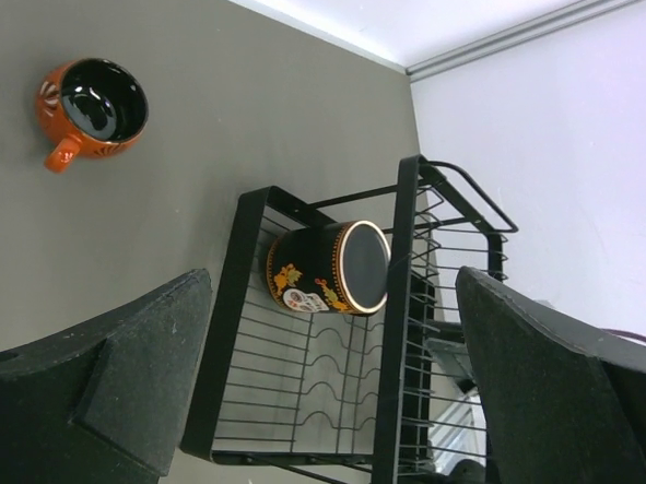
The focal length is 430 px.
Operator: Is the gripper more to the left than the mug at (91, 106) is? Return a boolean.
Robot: False
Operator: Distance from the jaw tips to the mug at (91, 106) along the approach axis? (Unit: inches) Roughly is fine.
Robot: The mug at (91, 106) is 9 in ahead.
